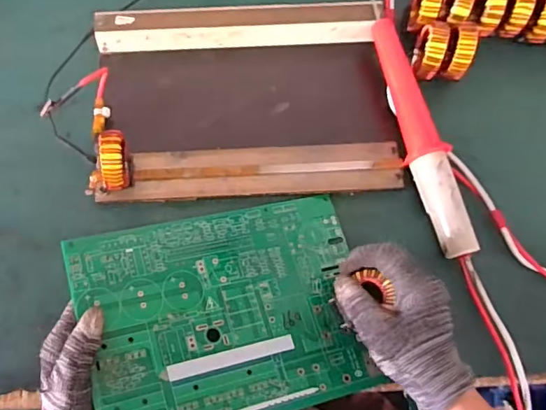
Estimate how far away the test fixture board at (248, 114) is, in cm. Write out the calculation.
Edge pixels: (105, 102), (383, 90)
Actual span ~ 28.0 cm
Apparent span = sqrt((383 - 105)**2 + (102 - 90)**2) = 278 px
Focal length ~ 470 px
Distance = focal length * actual span / apparent span = 470 * 28.0 / 278 = 47.3 cm
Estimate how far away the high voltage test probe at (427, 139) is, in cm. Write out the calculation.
Edge pixels: (383, 18), (458, 257)
Actual span ~ 24.0 cm
Apparent span = sqrt((458 - 383)**2 + (257 - 18)**2) = 250 px
Distance = focal length * actual span / apparent span = 470 * 24.0 / 250 = 45.1 cm
